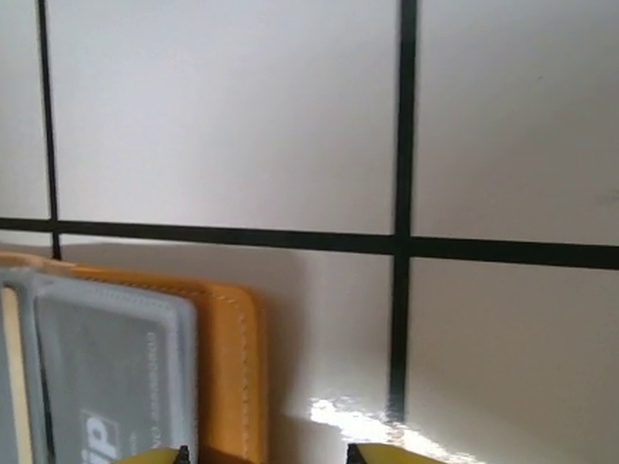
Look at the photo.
What's the range from the camera to the point at (485,288), in centimetres? Round it.
Approx. 11 cm
I want to know how far the point at (322,291) is from the camera. (Unit: centimetres) Round it.
Approx. 12 cm
depth of the point at (91,81)
(Unit: centimetres) Round it.
Approx. 14 cm
Let me know the depth of the point at (327,24). (Unit: centimetres) Round it.
Approx. 11 cm
What distance is the point at (393,123) from the camera at, in centimetres? Round it.
Approx. 11 cm
Checking: how far is the point at (224,140) from my camera right now, in centimetres? Round it.
Approx. 13 cm
